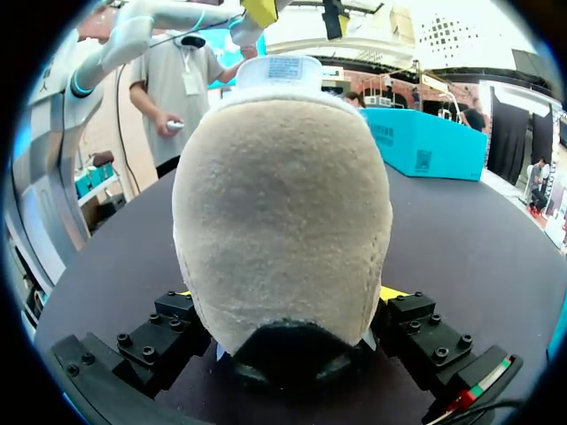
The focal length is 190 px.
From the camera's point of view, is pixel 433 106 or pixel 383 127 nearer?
pixel 383 127

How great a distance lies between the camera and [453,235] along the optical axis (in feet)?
0.538

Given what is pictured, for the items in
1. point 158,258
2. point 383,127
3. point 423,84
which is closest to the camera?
point 158,258

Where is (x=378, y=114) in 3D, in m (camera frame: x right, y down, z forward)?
(0.222, -0.275, 0.408)

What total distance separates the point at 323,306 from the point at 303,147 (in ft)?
0.144

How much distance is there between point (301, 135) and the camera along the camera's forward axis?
0.144ft

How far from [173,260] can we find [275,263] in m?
0.170

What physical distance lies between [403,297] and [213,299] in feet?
0.265

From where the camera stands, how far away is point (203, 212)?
0.048 m

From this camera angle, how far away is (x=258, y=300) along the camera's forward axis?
1.88 inches

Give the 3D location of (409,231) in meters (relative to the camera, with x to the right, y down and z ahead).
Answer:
(0.128, 0.015, 0.182)

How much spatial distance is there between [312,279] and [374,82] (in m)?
6.461

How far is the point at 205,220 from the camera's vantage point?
48mm

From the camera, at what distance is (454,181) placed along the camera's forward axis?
1.033ft

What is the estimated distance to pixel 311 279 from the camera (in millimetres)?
48

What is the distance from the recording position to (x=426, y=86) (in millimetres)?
3683

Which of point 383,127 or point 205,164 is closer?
point 205,164
